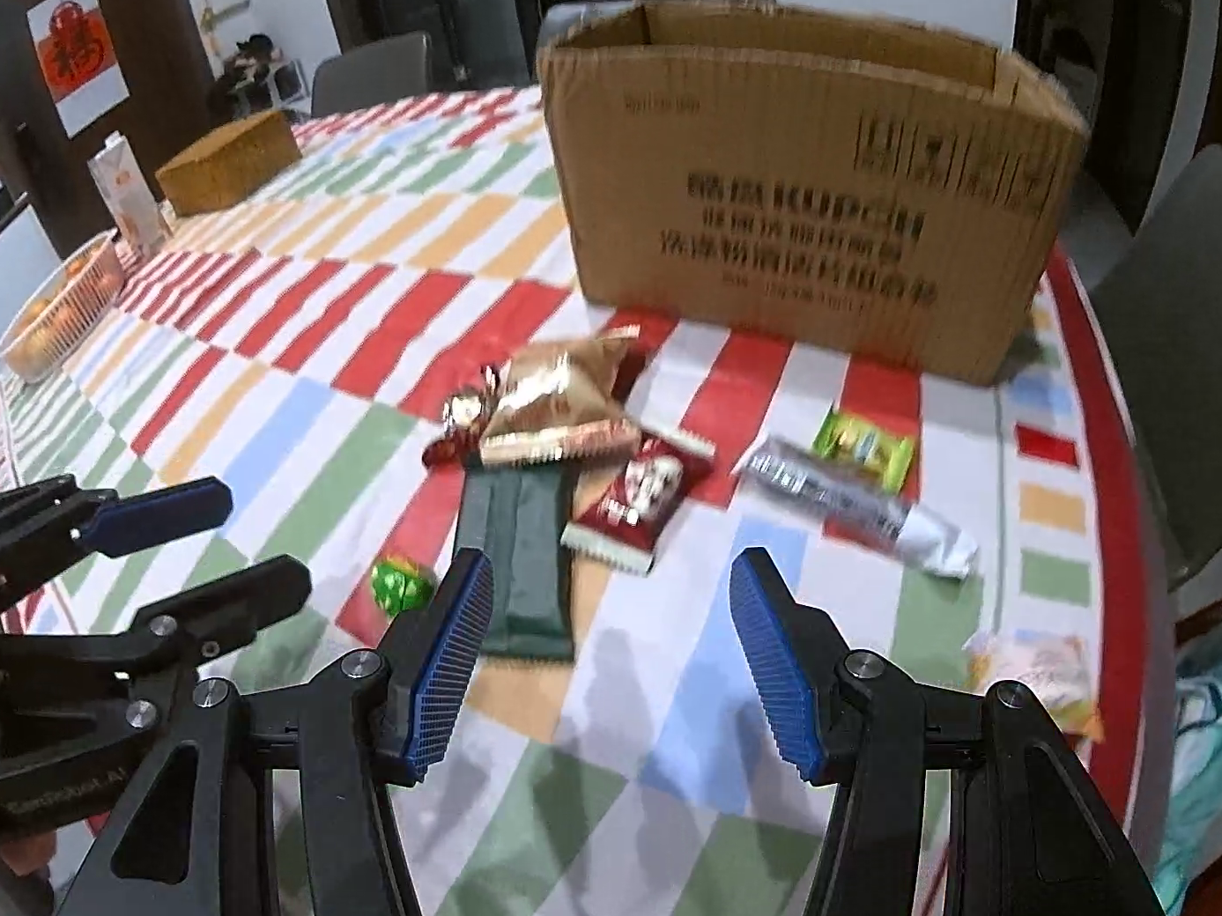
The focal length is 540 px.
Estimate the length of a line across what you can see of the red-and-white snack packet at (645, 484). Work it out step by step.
Physical size ≈ 6.2 cm
Opposite edges: (600, 560), (678, 431)
Size in the image = sqrt((678 - 600)^2 + (560 - 431)^2) = 151 px
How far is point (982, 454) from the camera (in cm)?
21.0
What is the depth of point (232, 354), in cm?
33.9
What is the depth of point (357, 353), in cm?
31.2
